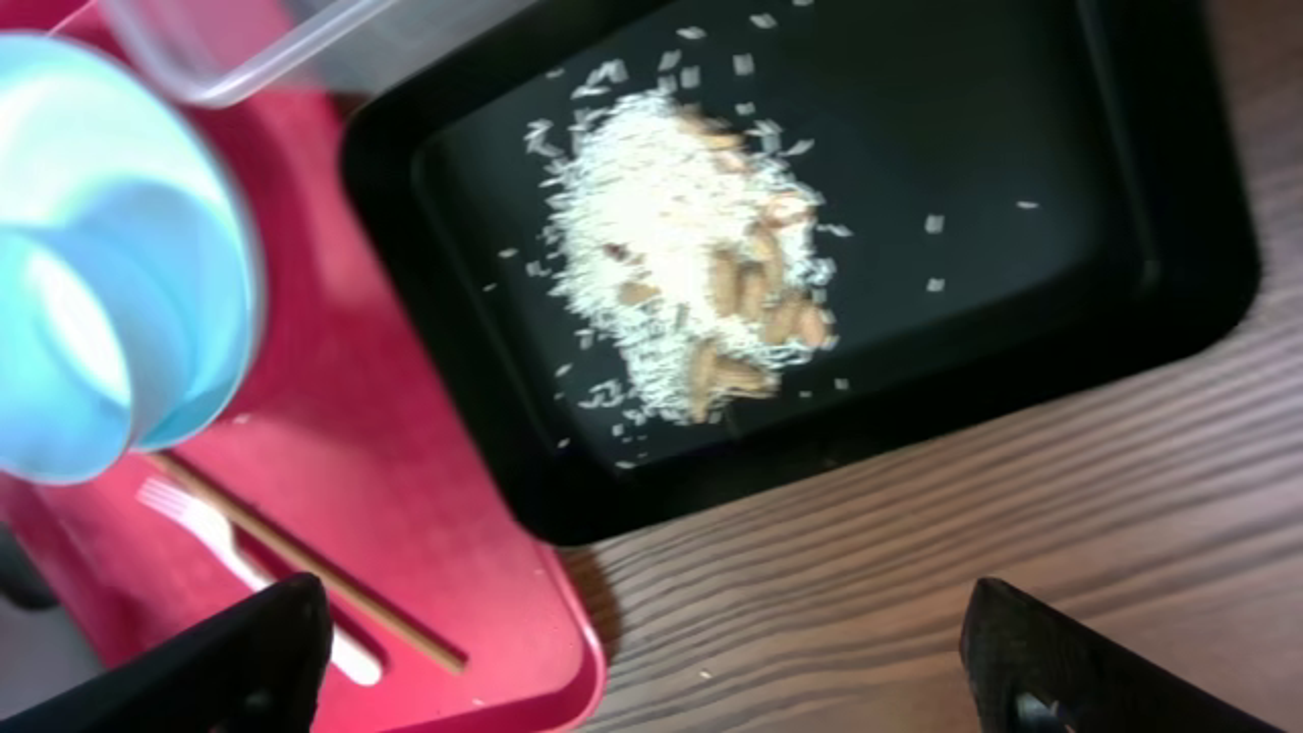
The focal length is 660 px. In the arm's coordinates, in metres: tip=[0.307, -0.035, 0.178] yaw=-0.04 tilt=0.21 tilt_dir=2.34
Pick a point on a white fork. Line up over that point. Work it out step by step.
White fork: pixel (188, 510)
Spot straight below the gripper: (716, 327)
Error right in the image ≈ -0.277 m
Error up in the image ≈ -0.114 m
Image right, in the arm's axes = (cos(yaw), sin(yaw)) = (cos(-0.04), sin(-0.04)) = (0.999, -0.040)
Image up, in the arm's axes = (-sin(yaw), cos(yaw)) = (0.040, 0.999)
Move = error right * image right + error up * image up = -0.277 * (0.999, -0.040) + (-0.114) * (0.040, 0.999) = (-0.281, -0.103) m
New position = tip + move = (0.307, -0.035) + (-0.281, -0.103) = (0.026, -0.138) m
Distance to move = sqrt((-0.281)^2 + (-0.103)^2) = 0.299 m
Lined up before the move (within 0.02 m)? 0.299 >= 0.02, so no
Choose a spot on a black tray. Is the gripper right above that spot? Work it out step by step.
Black tray: pixel (980, 104)
Spot straight below the gripper: (716, 327)
Error right in the image ≈ 0.090 m
Error up in the image ≈ 0.085 m
Image right, in the arm's axes = (cos(yaw), sin(yaw)) = (cos(-0.04), sin(-0.04)) = (0.999, -0.040)
Image up, in the arm's axes = (-sin(yaw), cos(yaw)) = (0.040, 0.999)
Move = error right * image right + error up * image up = 0.090 * (0.999, -0.040) + 0.085 * (0.040, 0.999) = (0.093, 0.081) m
New position = tip + move = (0.307, -0.035) + (0.093, 0.081) = (0.400, 0.046) m
Distance to move = sqrt(0.093^2 + 0.081^2) = 0.123 m
Lined up (within 0.02 m)? 0.123 >= 0.02, so no
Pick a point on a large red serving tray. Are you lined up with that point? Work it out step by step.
Large red serving tray: pixel (336, 446)
Spot straight below the gripper: (716, 327)
Error right in the image ≈ -0.184 m
Error up in the image ≈ -0.071 m
Image right, in the arm's axes = (cos(yaw), sin(yaw)) = (cos(-0.04), sin(-0.04)) = (0.999, -0.040)
Image up, in the arm's axes = (-sin(yaw), cos(yaw)) = (0.040, 0.999)
Move = error right * image right + error up * image up = -0.184 * (0.999, -0.040) + (-0.071) * (0.040, 0.999) = (-0.187, -0.064) m
New position = tip + move = (0.307, -0.035) + (-0.187, -0.064) = (0.120, -0.099) m
Distance to move = sqrt((-0.187)^2 + (-0.064)^2) = 0.198 m
Lined up (within 0.02 m)? 0.198 >= 0.02, so no
